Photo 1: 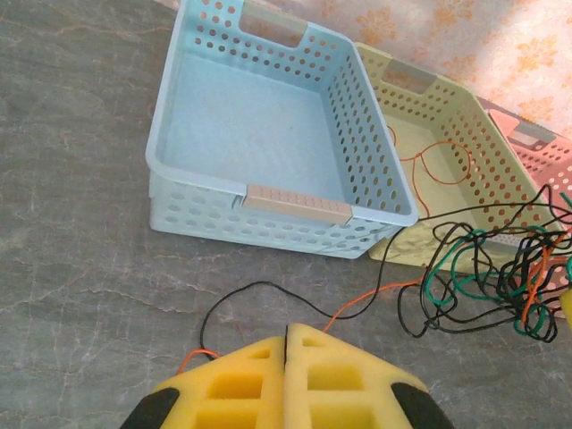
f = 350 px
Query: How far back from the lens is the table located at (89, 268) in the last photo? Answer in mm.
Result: 244 millimeters.
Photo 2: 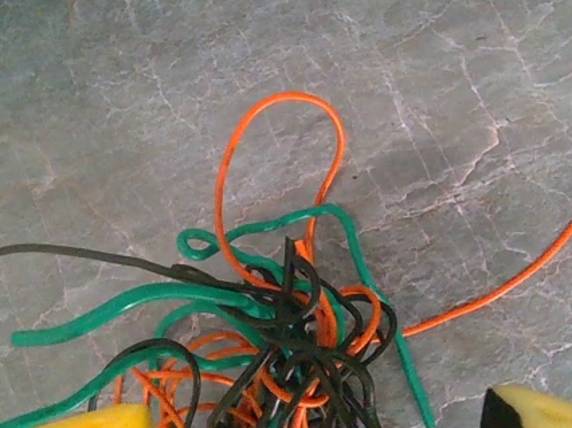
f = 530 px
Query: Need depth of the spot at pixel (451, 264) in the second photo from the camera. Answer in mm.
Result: 149 millimeters.
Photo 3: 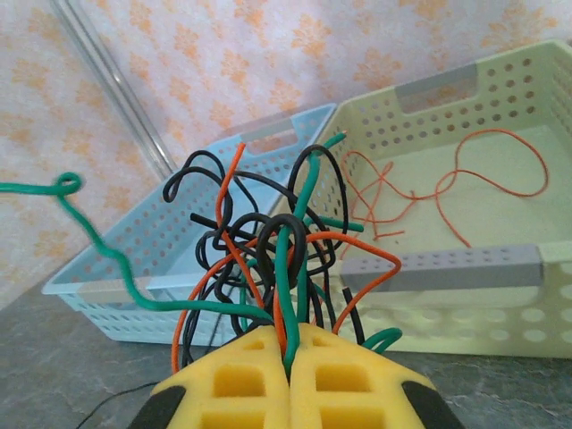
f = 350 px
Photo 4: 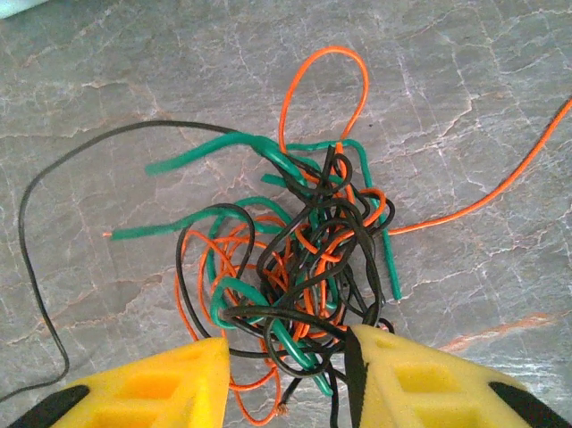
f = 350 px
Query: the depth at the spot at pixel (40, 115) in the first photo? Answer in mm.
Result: 302 millimeters.
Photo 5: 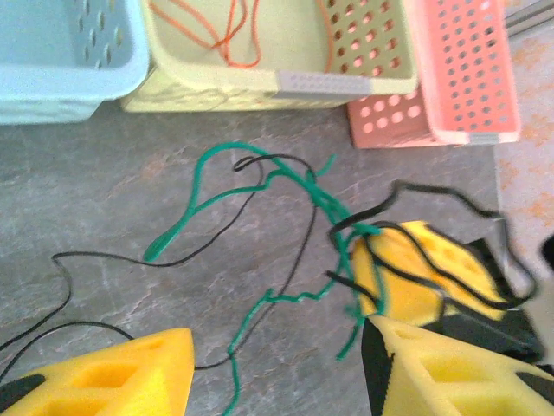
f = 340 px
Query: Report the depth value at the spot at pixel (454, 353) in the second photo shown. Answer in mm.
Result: 151 millimeters.
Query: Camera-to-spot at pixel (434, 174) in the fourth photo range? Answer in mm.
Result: 148 millimeters.
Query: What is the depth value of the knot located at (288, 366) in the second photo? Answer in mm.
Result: 134 millimeters.
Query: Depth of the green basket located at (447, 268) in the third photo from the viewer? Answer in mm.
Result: 141 millimeters.
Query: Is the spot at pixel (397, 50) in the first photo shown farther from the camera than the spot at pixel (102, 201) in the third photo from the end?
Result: No.
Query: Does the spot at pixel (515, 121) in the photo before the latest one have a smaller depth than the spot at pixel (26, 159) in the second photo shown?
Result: Yes.
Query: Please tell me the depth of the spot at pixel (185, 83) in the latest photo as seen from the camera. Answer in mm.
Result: 142 millimeters.
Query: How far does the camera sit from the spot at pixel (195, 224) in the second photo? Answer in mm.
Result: 166 millimeters.
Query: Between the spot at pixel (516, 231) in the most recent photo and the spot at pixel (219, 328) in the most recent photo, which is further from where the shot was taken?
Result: The spot at pixel (516, 231) in the most recent photo.
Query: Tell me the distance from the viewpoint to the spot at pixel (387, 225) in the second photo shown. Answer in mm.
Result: 153 millimeters.
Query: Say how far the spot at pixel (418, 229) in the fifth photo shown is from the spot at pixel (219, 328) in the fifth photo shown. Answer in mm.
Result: 147 millimeters.
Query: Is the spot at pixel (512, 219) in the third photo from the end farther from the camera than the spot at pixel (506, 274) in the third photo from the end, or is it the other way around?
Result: The spot at pixel (512, 219) in the third photo from the end.
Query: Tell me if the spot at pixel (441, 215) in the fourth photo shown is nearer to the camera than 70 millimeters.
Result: No.
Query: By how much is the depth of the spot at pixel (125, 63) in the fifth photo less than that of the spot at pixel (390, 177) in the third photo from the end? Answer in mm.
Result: 252 millimeters.
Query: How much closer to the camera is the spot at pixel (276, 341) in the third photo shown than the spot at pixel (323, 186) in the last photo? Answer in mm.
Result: 220 millimeters.
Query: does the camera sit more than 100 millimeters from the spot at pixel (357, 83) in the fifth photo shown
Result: Yes.
